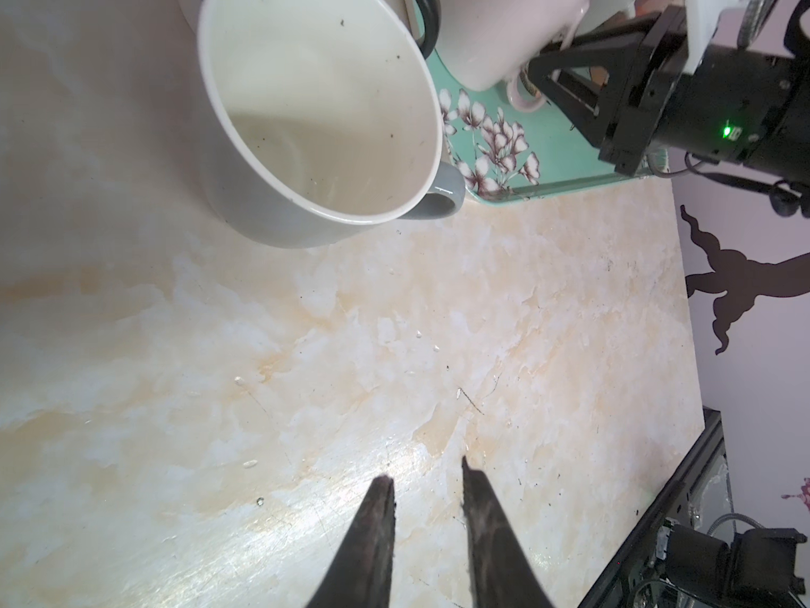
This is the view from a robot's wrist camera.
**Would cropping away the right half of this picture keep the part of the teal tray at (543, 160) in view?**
no

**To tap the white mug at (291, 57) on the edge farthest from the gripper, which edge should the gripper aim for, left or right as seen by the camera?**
left

